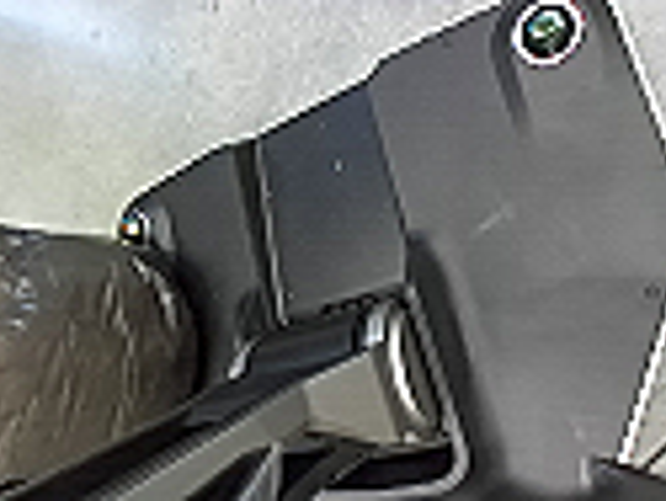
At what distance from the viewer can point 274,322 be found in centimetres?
54.6

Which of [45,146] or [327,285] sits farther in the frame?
[45,146]

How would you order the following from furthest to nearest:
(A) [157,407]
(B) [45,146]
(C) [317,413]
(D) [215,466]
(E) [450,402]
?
1. (B) [45,146]
2. (A) [157,407]
3. (E) [450,402]
4. (C) [317,413]
5. (D) [215,466]

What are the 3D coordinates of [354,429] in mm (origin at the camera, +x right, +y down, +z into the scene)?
(14, 118, 317)

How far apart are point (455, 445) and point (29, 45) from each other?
4.410 feet

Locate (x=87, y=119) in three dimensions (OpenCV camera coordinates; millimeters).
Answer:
(-538, -289, 1101)

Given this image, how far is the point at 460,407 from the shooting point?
0.392 m

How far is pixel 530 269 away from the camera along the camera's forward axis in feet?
1.278

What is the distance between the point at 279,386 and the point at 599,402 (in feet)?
0.810

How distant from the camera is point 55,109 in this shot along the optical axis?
1162 mm

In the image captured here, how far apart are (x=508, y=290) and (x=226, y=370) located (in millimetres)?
334

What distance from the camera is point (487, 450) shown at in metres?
0.381

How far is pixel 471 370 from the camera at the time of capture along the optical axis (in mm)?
395

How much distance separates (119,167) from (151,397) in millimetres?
687

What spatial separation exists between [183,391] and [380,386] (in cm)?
28.7

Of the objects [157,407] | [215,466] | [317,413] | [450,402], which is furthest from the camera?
[157,407]

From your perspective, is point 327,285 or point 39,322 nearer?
point 39,322

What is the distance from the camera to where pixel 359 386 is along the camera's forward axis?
1.070 feet

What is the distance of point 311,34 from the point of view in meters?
0.813

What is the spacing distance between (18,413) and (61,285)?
106 millimetres

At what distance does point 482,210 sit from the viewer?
0.411m

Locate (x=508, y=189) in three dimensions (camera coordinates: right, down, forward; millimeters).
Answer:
(151, -53, 404)

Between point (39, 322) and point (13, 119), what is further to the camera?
point (13, 119)
